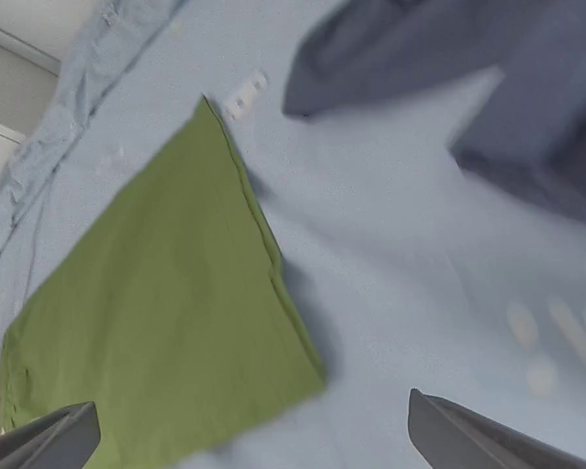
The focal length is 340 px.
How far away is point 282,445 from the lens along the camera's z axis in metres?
0.15

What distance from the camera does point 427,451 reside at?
80 mm

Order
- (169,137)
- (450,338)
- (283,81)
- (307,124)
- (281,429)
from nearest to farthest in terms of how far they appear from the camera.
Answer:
1. (450,338)
2. (281,429)
3. (307,124)
4. (283,81)
5. (169,137)

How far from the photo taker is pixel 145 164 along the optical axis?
0.32 meters

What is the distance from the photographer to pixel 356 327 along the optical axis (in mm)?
148

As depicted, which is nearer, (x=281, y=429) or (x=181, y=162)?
(x=281, y=429)

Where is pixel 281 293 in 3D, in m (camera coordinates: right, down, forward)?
(-0.005, 0.029, 0.166)

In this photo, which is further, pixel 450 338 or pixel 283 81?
pixel 283 81

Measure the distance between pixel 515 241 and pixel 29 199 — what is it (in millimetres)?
927

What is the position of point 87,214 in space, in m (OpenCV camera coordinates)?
(-0.265, -0.026, 0.387)

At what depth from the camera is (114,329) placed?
0.25 meters

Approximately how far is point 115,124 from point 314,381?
0.45 m

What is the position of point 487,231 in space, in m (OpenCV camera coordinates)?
(0.080, -0.001, 0.130)

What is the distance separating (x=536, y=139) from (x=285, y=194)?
13.4cm

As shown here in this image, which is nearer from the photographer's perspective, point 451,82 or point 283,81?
point 451,82

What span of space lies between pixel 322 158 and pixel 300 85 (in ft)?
0.16

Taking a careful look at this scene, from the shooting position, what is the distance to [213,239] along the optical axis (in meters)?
0.21

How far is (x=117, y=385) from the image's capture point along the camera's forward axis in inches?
8.70

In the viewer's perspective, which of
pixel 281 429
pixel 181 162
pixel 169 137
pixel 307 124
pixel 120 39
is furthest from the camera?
pixel 120 39

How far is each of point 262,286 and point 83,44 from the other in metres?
0.74

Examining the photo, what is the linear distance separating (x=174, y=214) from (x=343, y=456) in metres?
0.20

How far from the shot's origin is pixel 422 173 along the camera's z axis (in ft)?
0.51

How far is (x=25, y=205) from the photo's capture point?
691 mm
